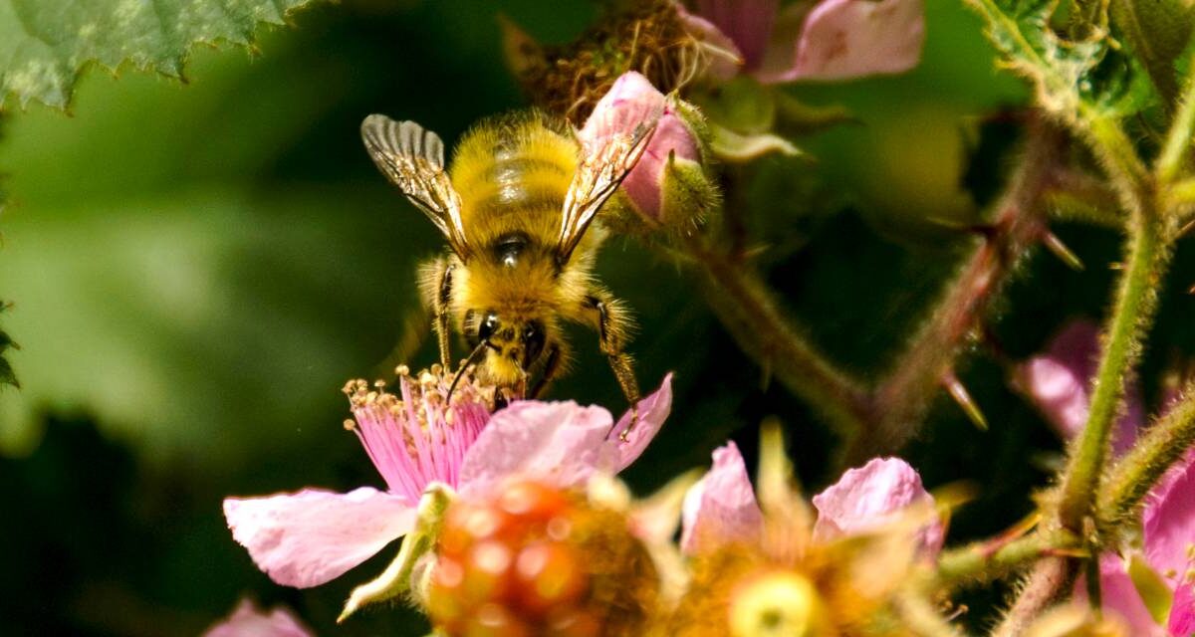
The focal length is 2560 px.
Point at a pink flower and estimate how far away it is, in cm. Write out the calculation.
Pixel: (424, 460)
Edges: (234, 535), (668, 388)
Apparent span = sqrt((668 - 234)^2 + (535 - 388)^2) = 458 px
True span: about 2.3 cm
Distance = focal length * true span / apparent span = 2560 * 2.3 / 458 = 12.9 cm
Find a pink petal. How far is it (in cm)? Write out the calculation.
Pixel: (560, 441)
Edges: (461, 465), (667, 415)
Apparent span = sqrt((667 - 461)^2 + (465 - 415)^2) = 212 px
True span: about 1.0 cm
Distance = focal length * true span / apparent span = 2560 * 1.0 / 212 = 12.1 cm
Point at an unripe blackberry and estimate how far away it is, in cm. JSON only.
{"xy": [539, 566], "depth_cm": 10.5}
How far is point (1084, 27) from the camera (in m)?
0.134
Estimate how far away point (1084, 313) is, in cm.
16.8
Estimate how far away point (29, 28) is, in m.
0.148
